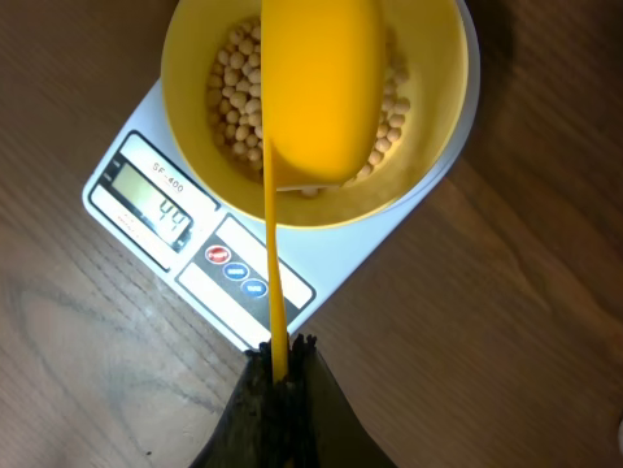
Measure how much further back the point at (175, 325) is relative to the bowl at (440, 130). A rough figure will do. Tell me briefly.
Estimated 97 mm.
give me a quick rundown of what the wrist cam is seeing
A white digital kitchen scale sits on a brown wooden surface with a yellow bowl of round, pale beans or similar on it. A yellow scoop-like tool with a long thin handle reaches over the bowl from a dark gripper at the bottom edge. The scale has a small display and three buttons on its front panel.
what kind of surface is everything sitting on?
Dark brown wood surface
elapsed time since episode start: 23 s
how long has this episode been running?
23 s
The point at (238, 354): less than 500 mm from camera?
yes
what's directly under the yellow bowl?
A white digital scale
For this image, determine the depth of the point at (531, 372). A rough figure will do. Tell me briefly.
Roughly 259 mm from the viewpoint.
